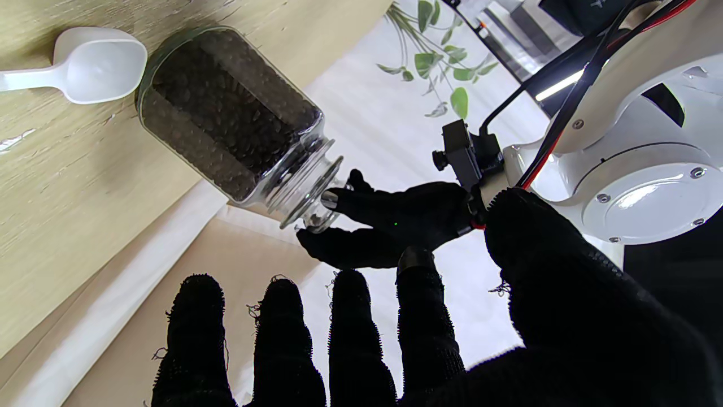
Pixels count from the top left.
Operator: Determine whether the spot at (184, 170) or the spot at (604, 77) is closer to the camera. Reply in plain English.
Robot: The spot at (604, 77) is nearer the lens.
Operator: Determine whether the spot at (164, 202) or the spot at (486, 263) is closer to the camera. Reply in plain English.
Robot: The spot at (164, 202) is nearer the lens.
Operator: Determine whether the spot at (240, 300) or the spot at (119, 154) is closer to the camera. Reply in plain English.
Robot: The spot at (119, 154) is nearer the lens.
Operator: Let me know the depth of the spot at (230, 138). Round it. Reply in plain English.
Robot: 24cm.
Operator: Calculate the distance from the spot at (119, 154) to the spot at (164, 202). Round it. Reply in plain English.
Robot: About 23cm, straight-line.
